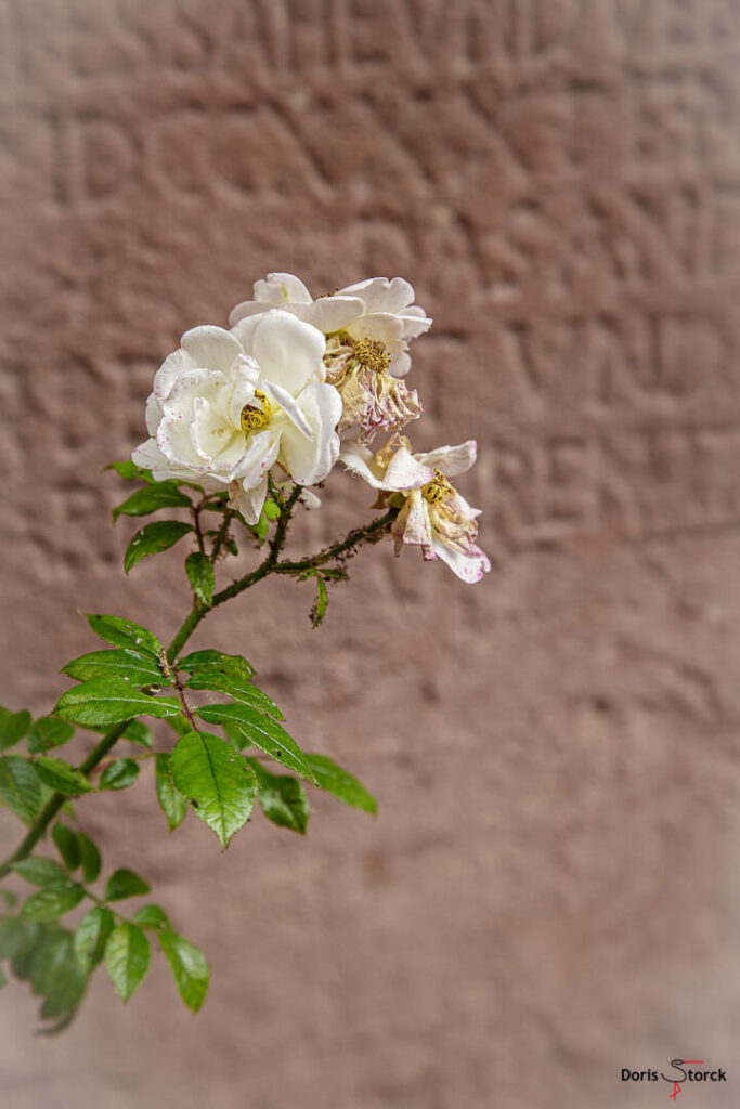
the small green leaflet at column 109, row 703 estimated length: 3.8 cm
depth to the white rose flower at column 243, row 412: 43.9 cm
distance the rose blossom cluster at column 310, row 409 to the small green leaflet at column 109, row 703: 11.1 cm
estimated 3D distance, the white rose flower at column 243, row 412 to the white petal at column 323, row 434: 3.2 cm
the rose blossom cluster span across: 10.8 cm
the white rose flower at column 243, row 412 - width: 6.4 cm
